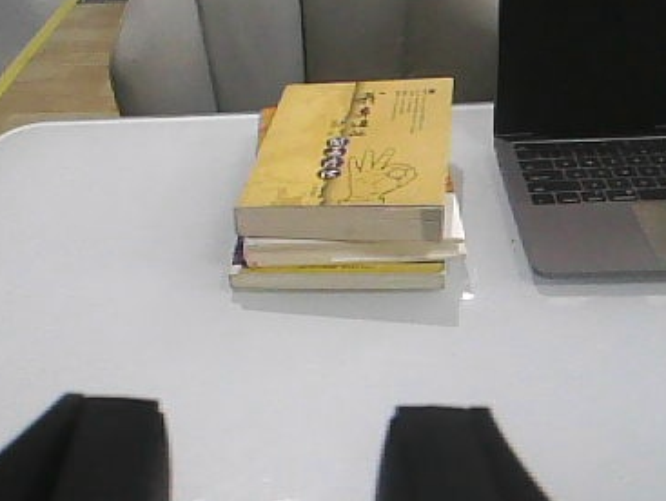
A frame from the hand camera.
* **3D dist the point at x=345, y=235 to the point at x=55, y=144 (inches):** 14.5
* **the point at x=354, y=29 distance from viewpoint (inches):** 44.5
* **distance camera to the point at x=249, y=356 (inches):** 22.8
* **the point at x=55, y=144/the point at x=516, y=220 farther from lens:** point at x=55, y=144
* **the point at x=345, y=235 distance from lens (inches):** 24.3
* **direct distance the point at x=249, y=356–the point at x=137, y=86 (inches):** 21.3
